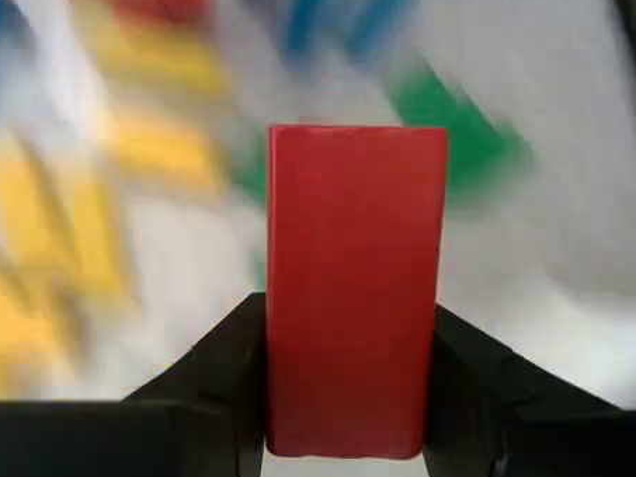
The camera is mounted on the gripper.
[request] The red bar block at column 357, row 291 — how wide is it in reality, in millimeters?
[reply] 28 millimeters.
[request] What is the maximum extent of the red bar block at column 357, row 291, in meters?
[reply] 0.058 meters.
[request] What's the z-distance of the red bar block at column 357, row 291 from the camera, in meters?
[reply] 0.076 meters.
